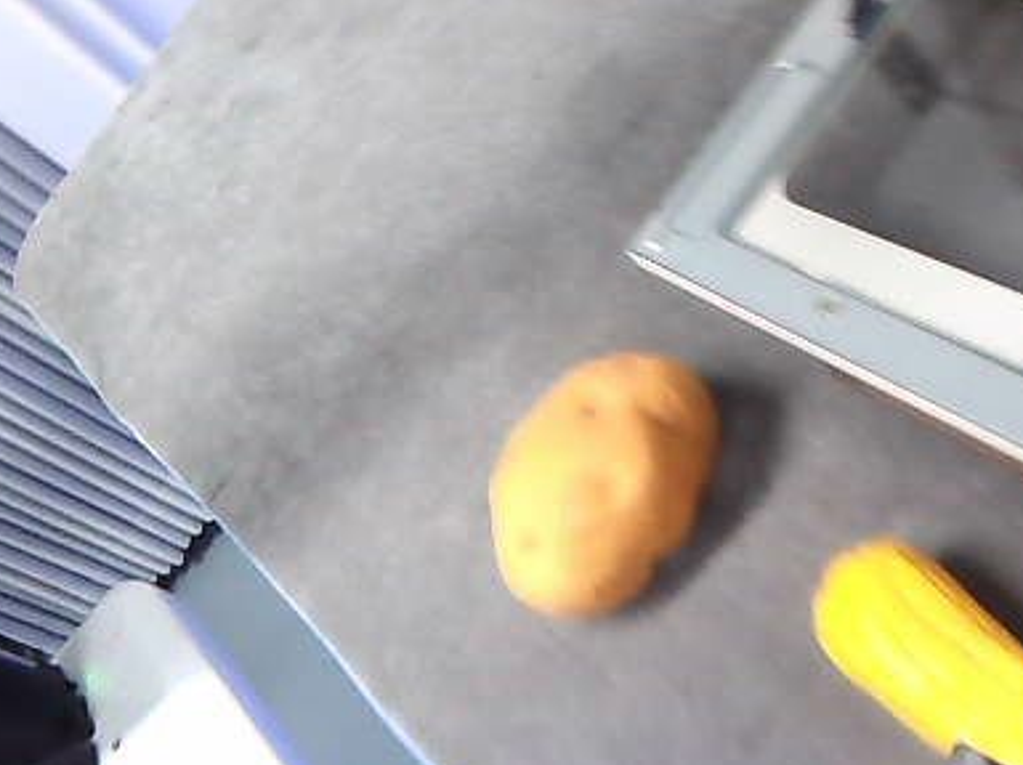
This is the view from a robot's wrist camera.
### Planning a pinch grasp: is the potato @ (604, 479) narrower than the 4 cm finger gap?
no

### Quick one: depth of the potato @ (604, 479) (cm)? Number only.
36.9

